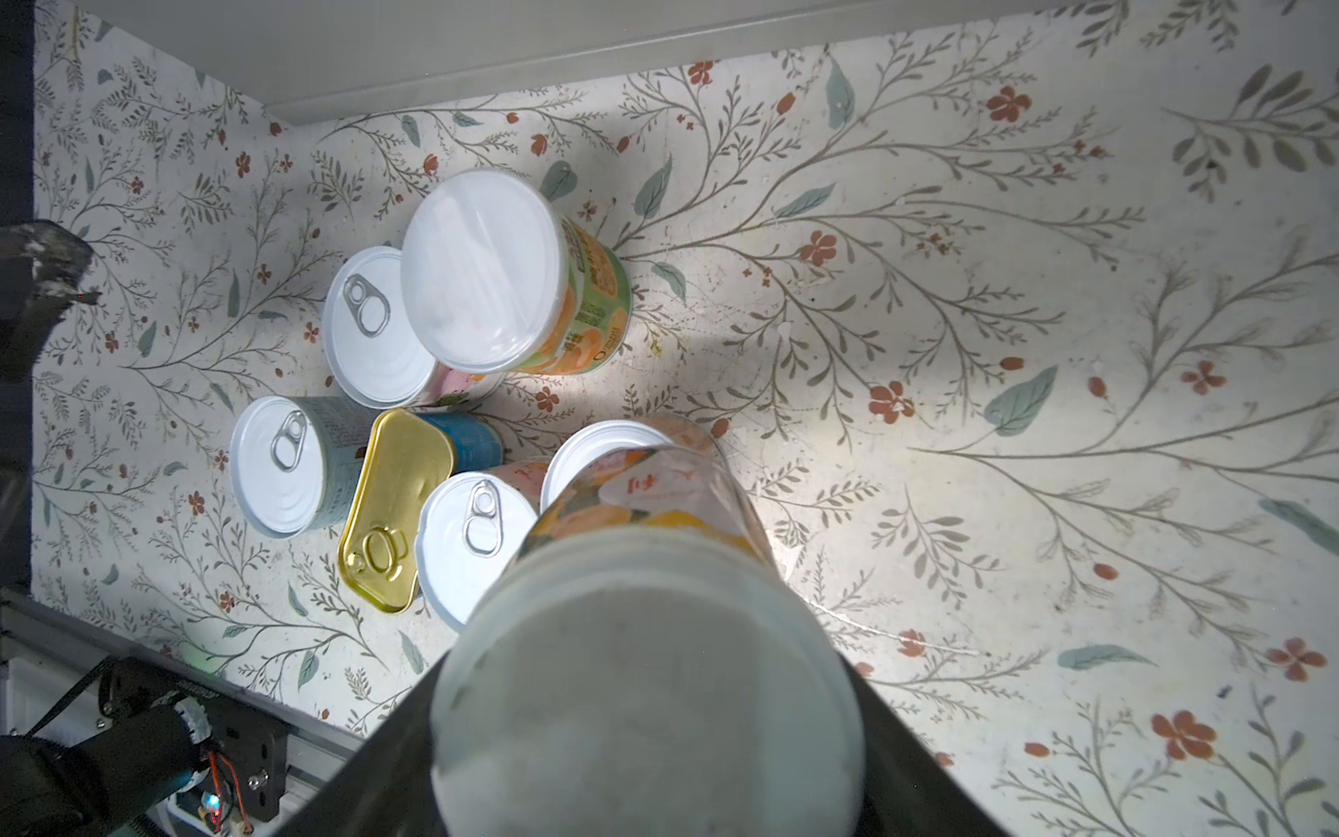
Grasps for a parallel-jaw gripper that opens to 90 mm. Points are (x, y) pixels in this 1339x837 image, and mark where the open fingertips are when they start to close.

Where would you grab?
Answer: [[490, 386], [545, 180]]

